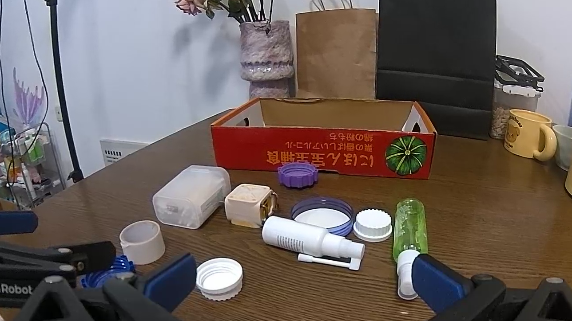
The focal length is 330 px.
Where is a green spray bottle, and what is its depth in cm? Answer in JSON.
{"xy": [411, 229], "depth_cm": 29.3}
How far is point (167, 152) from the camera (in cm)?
60.7
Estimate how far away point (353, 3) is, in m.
0.730
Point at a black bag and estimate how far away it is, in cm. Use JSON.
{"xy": [436, 31], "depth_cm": 59.6}
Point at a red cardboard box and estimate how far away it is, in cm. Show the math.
Position in the image: (339, 135)
Endpoints: (211, 129), (435, 141)
Apparent size = sqrt((435 - 211)^2 + (141 - 129)^2) = 224 px
Physical size: about 32.7 cm
Depth = focal length * physical size / apparent size = 330 * 32.7 / 224 = 48.2 cm
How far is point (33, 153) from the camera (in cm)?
130.4
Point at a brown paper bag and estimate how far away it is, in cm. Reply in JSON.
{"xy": [335, 41], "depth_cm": 72.9}
